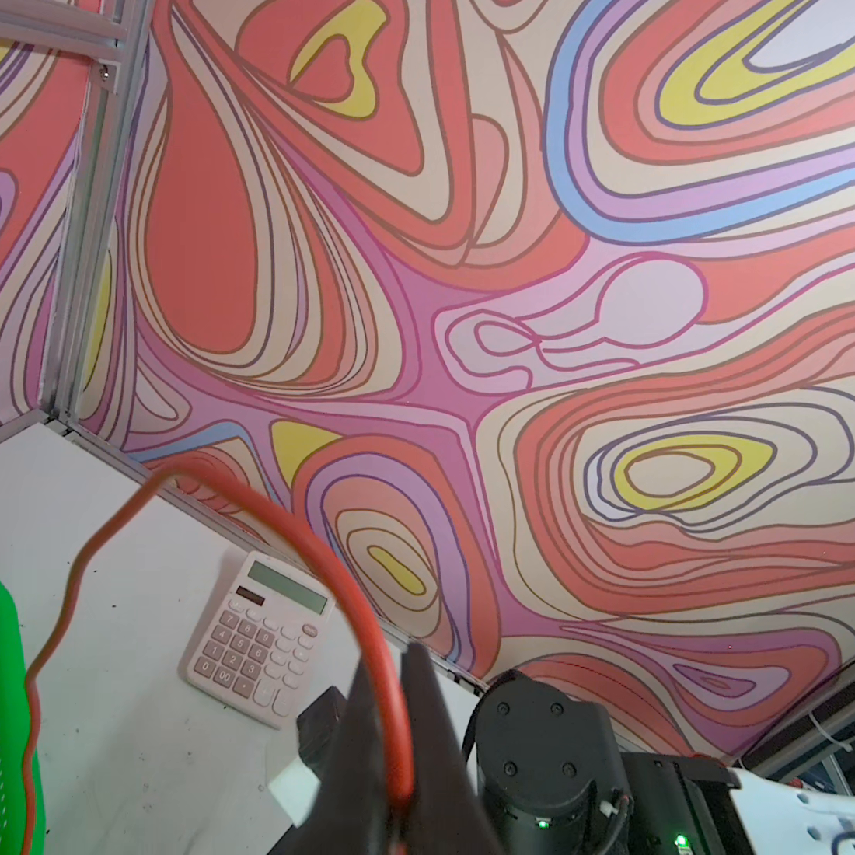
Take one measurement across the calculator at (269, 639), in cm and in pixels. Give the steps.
True span ≈ 11.9 cm
Edge pixels: (213, 611), (311, 660)
Span in pixels = √((311 - 213)² + (660 - 611)²) = 110 px
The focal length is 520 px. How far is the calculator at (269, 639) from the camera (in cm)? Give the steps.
Distance = focal length · true span / span in pixels = 520 · 11.9 / 110 = 56.3 cm
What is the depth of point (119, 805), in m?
0.429
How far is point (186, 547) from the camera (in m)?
0.640
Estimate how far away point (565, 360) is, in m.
0.541
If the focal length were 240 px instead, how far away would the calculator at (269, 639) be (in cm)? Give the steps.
Distance = focal length · true span / span in pixels = 240 · 11.9 / 110 = 26.0 cm
